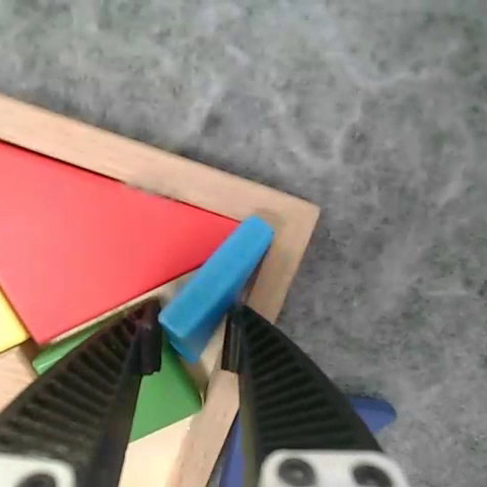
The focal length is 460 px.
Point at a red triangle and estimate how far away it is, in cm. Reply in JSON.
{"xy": [73, 242], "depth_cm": 12.1}
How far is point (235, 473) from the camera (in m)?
0.14
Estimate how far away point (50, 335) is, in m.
0.13
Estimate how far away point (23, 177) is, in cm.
11.7
